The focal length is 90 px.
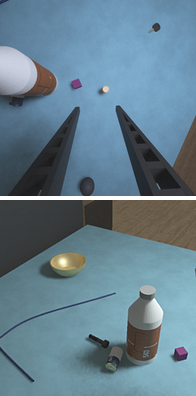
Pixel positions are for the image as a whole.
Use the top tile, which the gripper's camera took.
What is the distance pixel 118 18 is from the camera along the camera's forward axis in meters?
0.28

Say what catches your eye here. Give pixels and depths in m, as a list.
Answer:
- key (155, 28): 0.283 m
- ball (87, 187): 0.239 m
- battery (16, 100): 0.233 m
- bottle (9, 72): 0.121 m
- cylinder (105, 89): 0.241 m
- block (76, 84): 0.248 m

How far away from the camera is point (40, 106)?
261 millimetres

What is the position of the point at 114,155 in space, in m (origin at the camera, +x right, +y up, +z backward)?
(0.051, -0.170, -0.279)

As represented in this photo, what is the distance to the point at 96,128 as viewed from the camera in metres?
0.27

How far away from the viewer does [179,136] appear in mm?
296

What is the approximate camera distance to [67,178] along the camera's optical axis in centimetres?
26.8

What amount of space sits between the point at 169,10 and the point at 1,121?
0.58m

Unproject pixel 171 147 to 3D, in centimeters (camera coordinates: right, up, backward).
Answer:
(23.3, -15.9, -29.4)

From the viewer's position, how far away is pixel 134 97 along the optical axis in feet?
0.93

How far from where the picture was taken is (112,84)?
0.907ft

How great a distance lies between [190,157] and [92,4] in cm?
198.3

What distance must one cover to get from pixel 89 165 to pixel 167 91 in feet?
1.07

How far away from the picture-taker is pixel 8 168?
0.837 feet

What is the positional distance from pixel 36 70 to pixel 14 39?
0.18 metres
